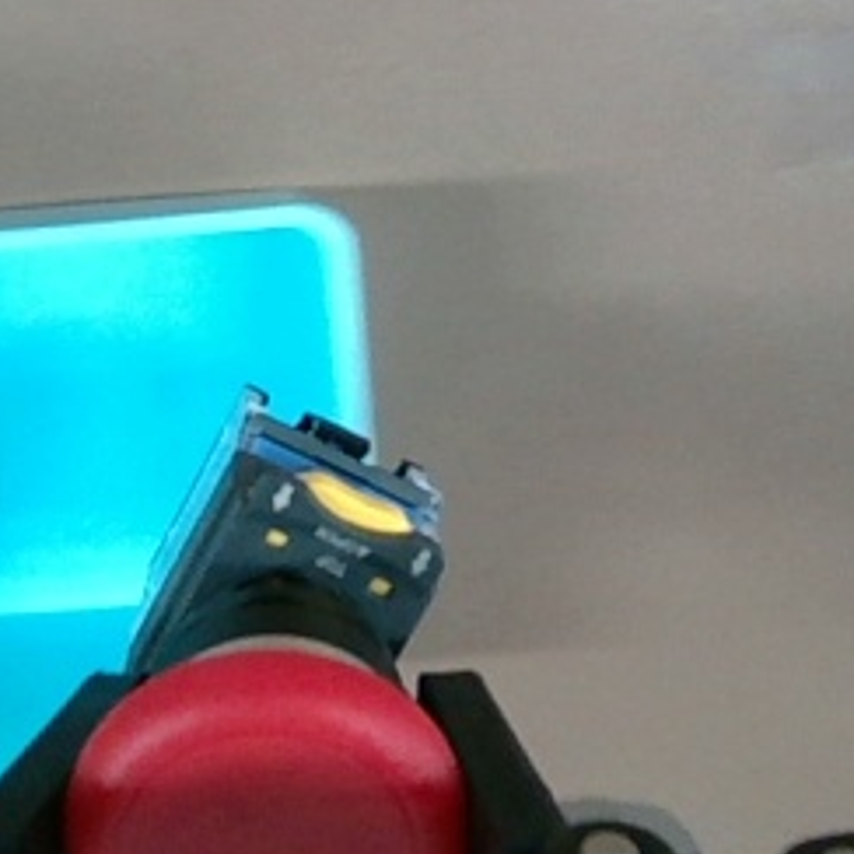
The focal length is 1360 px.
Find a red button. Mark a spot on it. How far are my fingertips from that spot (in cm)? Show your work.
Where the fingertips would meet: at (286, 741), depth ≈ 16.4 cm
Red button: at (264, 806), depth ≈ 12.5 cm
Forward = object depth - fingertip depth = 12.5 - 16.4 = -3.9 cm
Right of the fingertips ≈ 0.0 cm
Down from the fingertips ≈ -0.9 cm
Distance = √(forward² + right² + down²) = √((-3.9)² + 0.0² + (-0.9)²) = 4.0 cm
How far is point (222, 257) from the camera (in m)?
0.292
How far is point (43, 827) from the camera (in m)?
0.125
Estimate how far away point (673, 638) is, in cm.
31.3
